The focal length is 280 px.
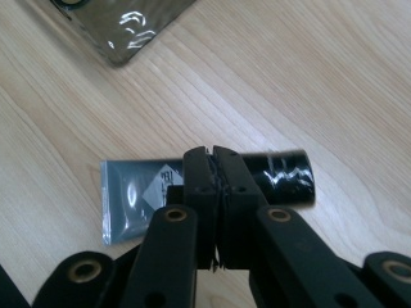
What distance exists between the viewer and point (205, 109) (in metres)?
0.214

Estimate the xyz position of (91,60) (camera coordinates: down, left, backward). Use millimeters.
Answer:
(-77, 94, -224)

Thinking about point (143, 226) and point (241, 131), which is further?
point (241, 131)

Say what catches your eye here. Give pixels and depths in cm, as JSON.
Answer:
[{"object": "tube", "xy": [135, 193], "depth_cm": 19.2}]

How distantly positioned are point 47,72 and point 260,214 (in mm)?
227

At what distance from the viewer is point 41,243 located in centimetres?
20.3

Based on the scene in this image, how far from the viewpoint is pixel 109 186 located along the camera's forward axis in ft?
0.654

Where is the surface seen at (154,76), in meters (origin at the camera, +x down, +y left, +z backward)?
(-0.062, 0.041, -0.220)

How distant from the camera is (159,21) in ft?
0.697

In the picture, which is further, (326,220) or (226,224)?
(326,220)

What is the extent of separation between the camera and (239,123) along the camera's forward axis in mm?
212

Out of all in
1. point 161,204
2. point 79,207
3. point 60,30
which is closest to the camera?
point 161,204

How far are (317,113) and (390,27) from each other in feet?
0.286

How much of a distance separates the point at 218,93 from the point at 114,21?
0.291ft

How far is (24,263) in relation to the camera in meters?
0.201

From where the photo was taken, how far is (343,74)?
215 mm

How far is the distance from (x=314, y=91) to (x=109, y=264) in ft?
0.656

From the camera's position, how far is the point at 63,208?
20.6cm
